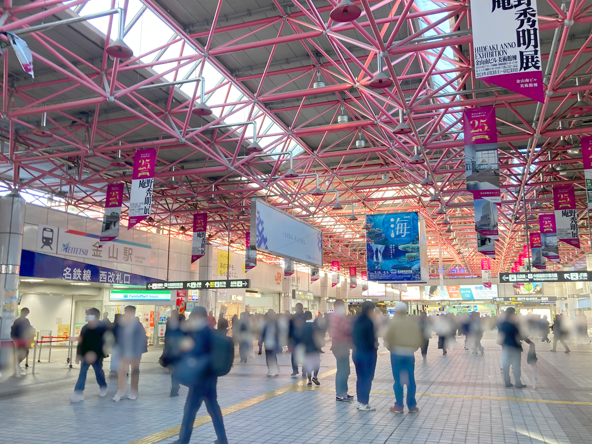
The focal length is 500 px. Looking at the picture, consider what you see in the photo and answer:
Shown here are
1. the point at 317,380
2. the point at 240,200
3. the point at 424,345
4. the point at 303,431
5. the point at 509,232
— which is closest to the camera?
the point at 303,431

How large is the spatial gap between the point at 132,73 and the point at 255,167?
12460 millimetres

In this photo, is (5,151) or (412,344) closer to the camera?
(412,344)

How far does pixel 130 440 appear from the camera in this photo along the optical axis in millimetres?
6971

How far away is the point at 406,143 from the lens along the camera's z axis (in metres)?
23.6

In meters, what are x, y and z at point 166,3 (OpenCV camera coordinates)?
(-3.62, -6.10, 13.75)

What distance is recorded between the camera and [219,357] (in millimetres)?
5976

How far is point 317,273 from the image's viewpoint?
3962 centimetres

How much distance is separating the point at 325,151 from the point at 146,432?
60.4ft

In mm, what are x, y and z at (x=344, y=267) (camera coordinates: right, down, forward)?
(6446, 5956, 66110)

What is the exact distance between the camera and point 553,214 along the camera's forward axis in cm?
2816

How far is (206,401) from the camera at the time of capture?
242 inches

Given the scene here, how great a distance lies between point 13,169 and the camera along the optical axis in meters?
26.5

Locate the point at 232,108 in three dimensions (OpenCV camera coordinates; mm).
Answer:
(-2564, -4600, 20002)

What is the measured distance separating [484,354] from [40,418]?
20.3 m

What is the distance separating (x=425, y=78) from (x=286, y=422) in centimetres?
1114

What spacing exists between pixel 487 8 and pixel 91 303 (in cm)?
2990

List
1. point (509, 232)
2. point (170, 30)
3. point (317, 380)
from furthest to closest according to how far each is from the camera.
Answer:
point (509, 232)
point (170, 30)
point (317, 380)

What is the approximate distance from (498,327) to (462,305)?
2311 inches

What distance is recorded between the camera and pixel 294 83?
61.6 feet

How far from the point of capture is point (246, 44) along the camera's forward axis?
13.3 metres

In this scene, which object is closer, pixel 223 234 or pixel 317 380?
pixel 317 380
